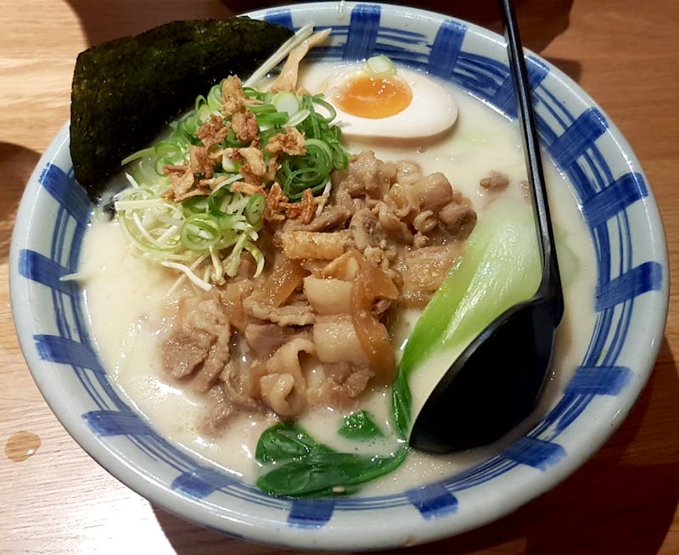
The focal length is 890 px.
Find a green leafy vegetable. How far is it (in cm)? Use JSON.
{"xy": [472, 294], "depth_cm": 28.9}
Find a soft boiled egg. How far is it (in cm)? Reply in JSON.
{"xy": [384, 100], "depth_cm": 35.1}
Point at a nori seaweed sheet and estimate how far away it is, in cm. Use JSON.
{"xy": [154, 85], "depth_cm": 33.6}
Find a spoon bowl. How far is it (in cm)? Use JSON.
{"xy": [491, 380], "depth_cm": 25.8}
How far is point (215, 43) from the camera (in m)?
0.347
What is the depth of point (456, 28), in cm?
34.3
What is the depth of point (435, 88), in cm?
35.1
